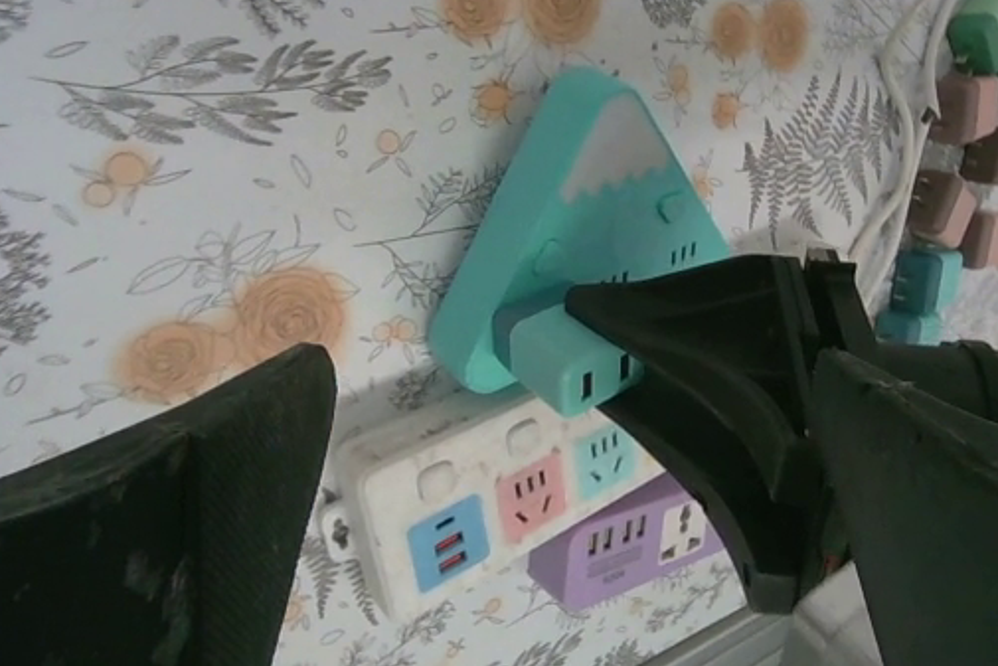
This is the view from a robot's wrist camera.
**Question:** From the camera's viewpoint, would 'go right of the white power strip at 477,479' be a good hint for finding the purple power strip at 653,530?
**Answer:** Yes.

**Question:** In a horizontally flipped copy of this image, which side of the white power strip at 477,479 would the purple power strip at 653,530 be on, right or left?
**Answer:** Left.

